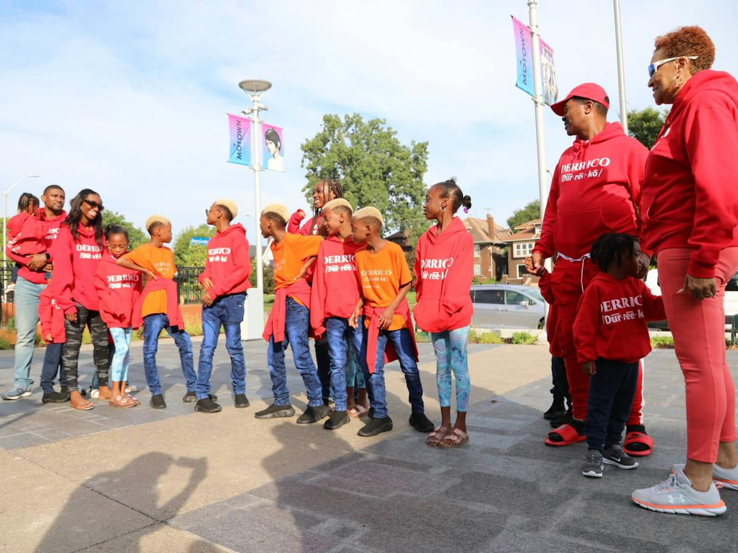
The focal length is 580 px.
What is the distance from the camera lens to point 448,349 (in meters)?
4.23

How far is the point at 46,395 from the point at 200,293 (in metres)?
13.3

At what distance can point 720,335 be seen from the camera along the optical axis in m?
2.75

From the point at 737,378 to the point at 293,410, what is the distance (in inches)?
191

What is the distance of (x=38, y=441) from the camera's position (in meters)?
4.25

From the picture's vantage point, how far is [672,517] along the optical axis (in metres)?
2.65

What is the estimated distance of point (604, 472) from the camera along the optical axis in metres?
3.35

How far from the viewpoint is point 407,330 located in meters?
4.64

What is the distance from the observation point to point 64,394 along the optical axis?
19.2ft

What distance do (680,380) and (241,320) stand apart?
479 centimetres

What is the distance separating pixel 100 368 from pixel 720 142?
577cm

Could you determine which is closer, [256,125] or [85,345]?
[85,345]

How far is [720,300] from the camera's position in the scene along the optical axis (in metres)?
2.82

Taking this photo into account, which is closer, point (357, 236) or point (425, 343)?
point (357, 236)

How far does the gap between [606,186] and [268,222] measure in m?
2.84

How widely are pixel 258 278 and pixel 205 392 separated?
10064mm

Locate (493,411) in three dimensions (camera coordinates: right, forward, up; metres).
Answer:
(1.09, 5.10, -1.19)

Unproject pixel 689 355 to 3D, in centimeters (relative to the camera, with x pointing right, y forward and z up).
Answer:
(152, 278, -38)

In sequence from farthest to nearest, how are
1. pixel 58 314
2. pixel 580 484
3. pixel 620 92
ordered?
pixel 620 92 > pixel 58 314 > pixel 580 484

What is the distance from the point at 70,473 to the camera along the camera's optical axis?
11.5 ft

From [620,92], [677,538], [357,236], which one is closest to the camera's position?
[677,538]

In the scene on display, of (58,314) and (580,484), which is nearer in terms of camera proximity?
(580,484)

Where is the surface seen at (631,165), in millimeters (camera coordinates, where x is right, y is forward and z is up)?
(1656, 3667, 703)
